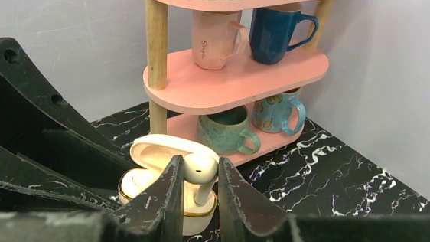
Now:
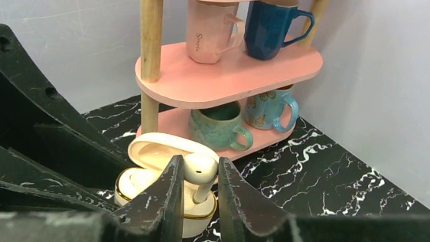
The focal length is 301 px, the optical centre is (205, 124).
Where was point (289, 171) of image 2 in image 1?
[298, 173]
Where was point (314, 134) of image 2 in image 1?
[323, 136]
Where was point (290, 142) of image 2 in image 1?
[299, 145]
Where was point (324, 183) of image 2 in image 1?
[333, 185]
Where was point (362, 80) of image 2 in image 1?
[369, 81]
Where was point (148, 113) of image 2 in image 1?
[156, 119]
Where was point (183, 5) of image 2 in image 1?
[188, 13]
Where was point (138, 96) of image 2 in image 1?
[147, 103]
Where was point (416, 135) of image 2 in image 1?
[427, 136]
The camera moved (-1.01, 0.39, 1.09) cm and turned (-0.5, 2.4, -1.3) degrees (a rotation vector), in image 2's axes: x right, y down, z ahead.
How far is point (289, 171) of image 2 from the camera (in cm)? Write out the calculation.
In image 1: (298, 173)
Lens distortion: small
With the camera's turn undone = (298, 173) rotated by (0.5, -2.4, 1.3) degrees = (283, 172)
Parallax in x = 283 - 289 = -6 px, too small to triangulate
Estimated depth ≈ 63.7 cm
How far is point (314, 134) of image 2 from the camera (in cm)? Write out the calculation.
In image 1: (323, 136)
Lens distortion: small
With the camera's turn undone = (323, 136) rotated by (0.5, -2.4, 1.3) degrees = (308, 136)
Parallax in x = 308 - 314 = -6 px, too small to triangulate
Estimated depth ≈ 73.8 cm
